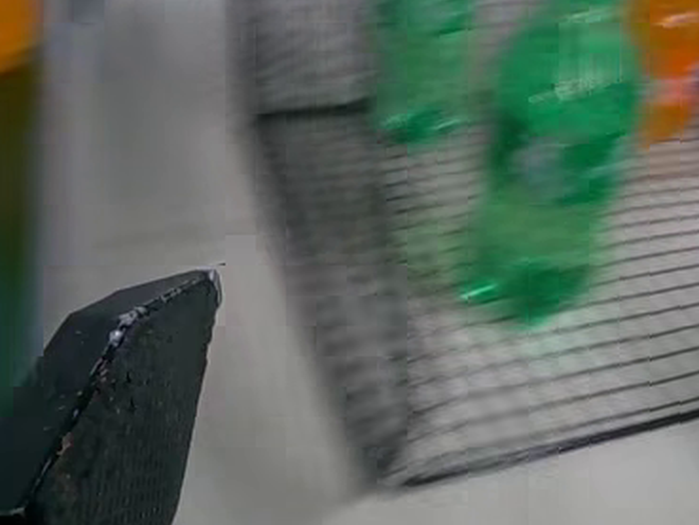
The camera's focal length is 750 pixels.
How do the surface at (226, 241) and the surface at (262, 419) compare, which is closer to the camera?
The surface at (262, 419), I think.
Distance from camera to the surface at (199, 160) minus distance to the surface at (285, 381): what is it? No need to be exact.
12 cm.
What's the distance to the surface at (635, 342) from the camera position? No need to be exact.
Approximately 31 cm.
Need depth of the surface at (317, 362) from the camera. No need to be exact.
Somewhere near 29 cm.
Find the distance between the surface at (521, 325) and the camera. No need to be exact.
I'd estimate 32 cm.
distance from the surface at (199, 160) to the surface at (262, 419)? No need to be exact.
~18 cm
